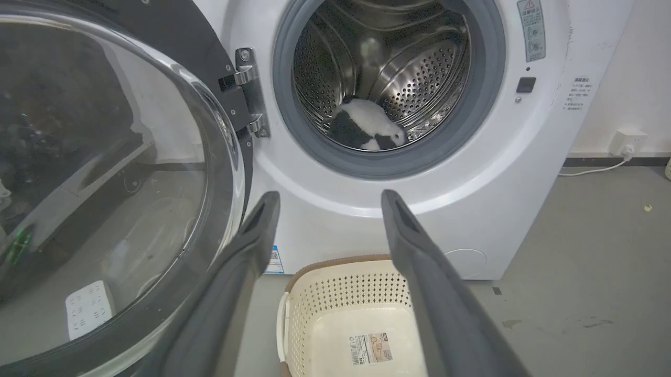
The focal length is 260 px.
[request] how far away is the black-and-white plush toy at pixel <367, 125> from the point at <542, 324>
[reply] 23 inches
[request] how far away is the white washing machine at pixel <335, 225> from the point at <383, 334>
[reply] 10 inches
[request] how far away is the cream perforated basket at pixel <294, 314> from the point at <324, 334>
[reply] 4 inches
